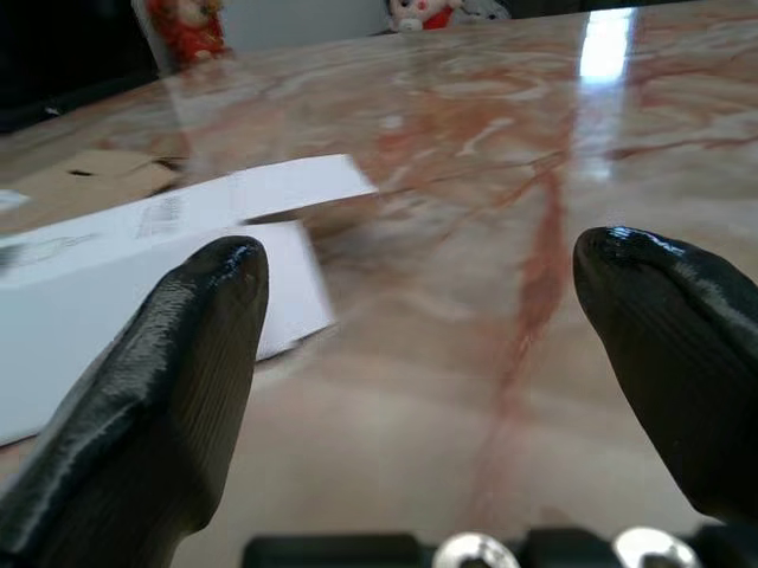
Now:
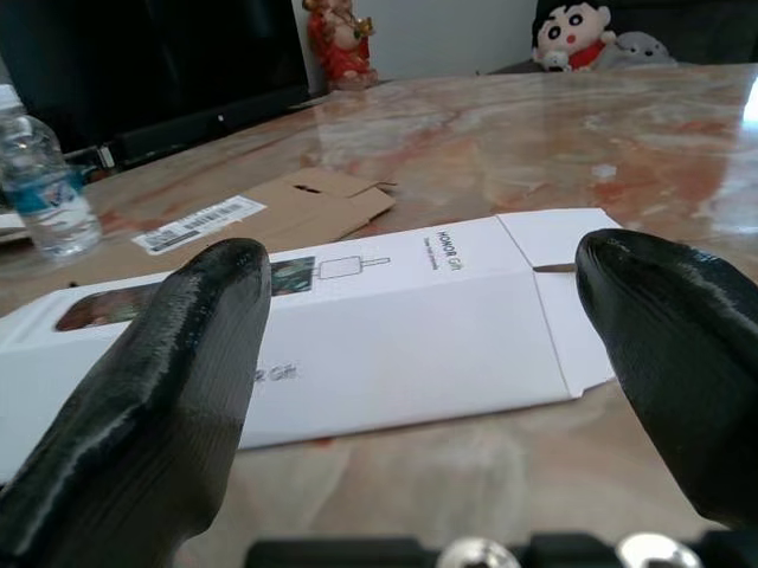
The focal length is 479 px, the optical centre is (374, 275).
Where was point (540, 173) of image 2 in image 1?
[334, 131]
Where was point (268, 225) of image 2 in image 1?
[21, 217]
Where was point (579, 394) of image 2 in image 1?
[287, 346]
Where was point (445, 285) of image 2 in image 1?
[142, 253]
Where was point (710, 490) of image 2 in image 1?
on the gripper
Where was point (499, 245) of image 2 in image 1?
[220, 203]
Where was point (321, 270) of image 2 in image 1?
[23, 255]
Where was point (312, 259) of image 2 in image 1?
[19, 246]
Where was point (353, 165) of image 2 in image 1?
[153, 143]
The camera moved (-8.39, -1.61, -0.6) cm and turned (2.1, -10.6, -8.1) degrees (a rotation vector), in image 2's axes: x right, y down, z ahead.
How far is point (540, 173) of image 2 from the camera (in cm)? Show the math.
Same point in image 1: (334, 131)
Lens distortion: small
Corrected for the turn = (334, 131) rotated by (-2.1, 10.6, 8.1) degrees = (442, 151)
Parallax in x = 442 - 540 = -98 px
Pixels from centre = 442 - 374 = 68 px
Depth = (focal length · move right - pixels from centre · move ahead) / parallax = (479 · (-8.39) - 68 · (-0.6)) / (-98) = (-4018.81 - (-40.8)) / (-98) = -3978.01 / (-98) = 40.6 cm
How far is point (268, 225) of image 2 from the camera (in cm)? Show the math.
Same point in image 1: (21, 217)
Lens distortion: small
Corrected for the turn = (21, 217) rotated by (-2.1, 10.6, 8.1) degrees = (152, 202)
Parallax in x = 152 - 268 = -116 px
Pixels from centre = 152 - 374 = -222 px
Depth = (focal length · move right - pixels from centre · move ahead) / parallax = (479 · (-8.39) - (-222) · (-0.6)) / (-116) = (-4018.81 - 133.2) / (-116) = -4152.01 / (-116) = 35.8 cm
